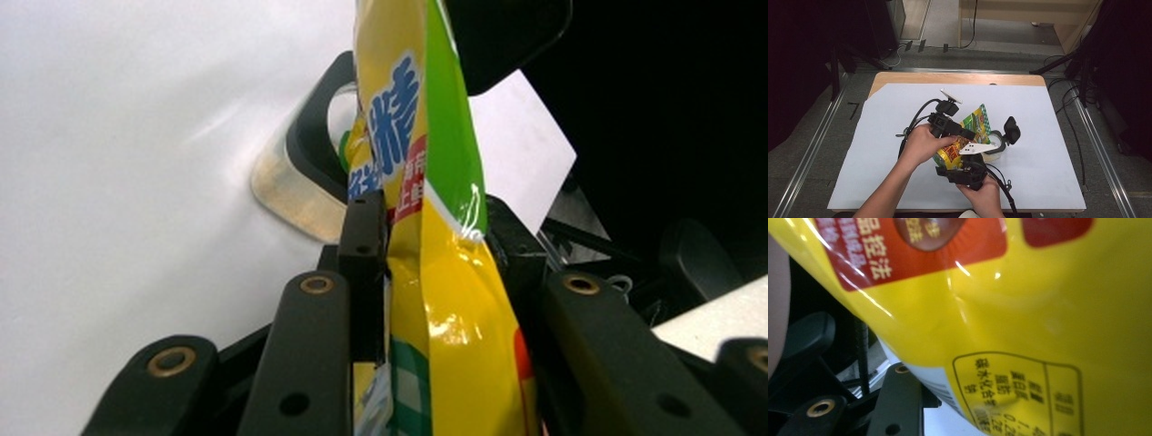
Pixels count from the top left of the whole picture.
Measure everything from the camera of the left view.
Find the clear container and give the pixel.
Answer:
(294, 186)

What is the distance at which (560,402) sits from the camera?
0.214 feet

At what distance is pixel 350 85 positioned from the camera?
0.650 feet

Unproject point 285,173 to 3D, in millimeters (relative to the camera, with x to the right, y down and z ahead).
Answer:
(-51, -23, 205)

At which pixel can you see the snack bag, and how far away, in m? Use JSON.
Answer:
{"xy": [426, 226], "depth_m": 0.073}

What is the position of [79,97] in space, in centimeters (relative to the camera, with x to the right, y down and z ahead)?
(-15.6, -6.1, 19.9)

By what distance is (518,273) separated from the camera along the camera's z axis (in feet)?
0.261

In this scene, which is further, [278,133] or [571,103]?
[571,103]

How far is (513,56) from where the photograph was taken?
0.193 m

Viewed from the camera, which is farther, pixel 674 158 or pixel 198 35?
pixel 674 158

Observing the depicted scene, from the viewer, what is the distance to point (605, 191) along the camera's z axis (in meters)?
1.361

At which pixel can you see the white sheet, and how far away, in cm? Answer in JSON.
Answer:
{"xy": [134, 137], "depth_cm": 21.0}

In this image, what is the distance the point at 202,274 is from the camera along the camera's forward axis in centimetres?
21.3

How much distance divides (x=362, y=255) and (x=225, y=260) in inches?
6.54

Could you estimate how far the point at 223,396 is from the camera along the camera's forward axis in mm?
65

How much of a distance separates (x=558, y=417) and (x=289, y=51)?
27.5 cm

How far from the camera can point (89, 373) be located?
178 mm

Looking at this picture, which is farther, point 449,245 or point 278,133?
point 278,133

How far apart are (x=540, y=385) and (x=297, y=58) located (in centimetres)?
26.7

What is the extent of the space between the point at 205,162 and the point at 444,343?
204 mm
